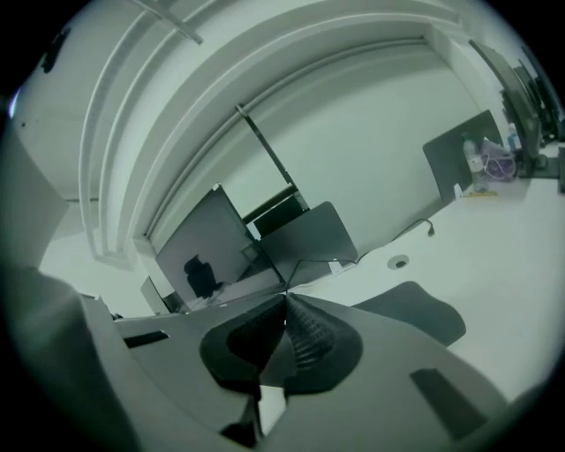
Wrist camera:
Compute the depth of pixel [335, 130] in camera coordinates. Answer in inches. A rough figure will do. 24 in
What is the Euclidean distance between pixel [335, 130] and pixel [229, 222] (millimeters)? 717 mm
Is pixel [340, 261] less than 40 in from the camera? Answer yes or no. Yes
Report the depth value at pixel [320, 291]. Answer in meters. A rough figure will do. 0.44 m
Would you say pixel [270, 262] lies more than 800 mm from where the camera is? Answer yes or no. No
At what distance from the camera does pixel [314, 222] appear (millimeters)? 457 mm
